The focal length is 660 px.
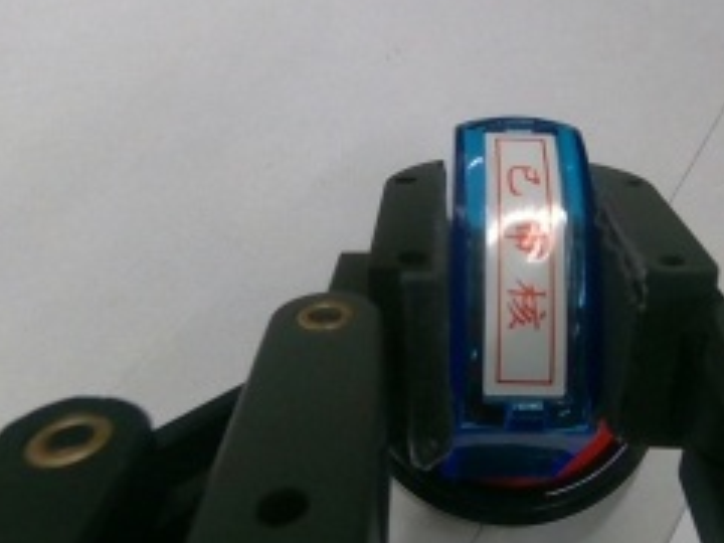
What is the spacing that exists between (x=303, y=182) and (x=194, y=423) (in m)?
0.099

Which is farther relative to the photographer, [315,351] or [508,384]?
[508,384]

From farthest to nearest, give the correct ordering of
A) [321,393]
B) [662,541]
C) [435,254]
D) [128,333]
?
[128,333], [662,541], [435,254], [321,393]

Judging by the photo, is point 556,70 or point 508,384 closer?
point 508,384

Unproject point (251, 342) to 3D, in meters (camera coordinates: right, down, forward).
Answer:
(-0.024, 0.016, 0.151)

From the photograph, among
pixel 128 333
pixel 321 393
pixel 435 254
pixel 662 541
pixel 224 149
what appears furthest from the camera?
pixel 224 149

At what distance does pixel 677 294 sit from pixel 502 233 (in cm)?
2.8

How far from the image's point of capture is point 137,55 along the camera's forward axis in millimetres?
188

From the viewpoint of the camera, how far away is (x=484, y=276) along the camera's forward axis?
0.318 ft

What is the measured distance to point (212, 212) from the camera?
6.52 inches

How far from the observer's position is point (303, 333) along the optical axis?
0.078m

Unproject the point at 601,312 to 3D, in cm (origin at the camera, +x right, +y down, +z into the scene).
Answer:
(3.6, 0.6, 9.4)

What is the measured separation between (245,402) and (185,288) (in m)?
0.095

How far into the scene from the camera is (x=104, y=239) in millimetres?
163

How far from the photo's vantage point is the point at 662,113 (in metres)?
0.175

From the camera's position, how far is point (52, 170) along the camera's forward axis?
0.172 metres

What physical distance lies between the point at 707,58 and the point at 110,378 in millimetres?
182

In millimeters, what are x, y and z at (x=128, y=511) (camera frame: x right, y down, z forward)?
(-20, 21, 62)

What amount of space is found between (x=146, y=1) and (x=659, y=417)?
0.178m

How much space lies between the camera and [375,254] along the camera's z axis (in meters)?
0.090

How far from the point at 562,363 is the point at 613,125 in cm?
10.5

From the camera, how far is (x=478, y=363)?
0.315 feet

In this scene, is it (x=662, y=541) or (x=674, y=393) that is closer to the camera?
(x=674, y=393)
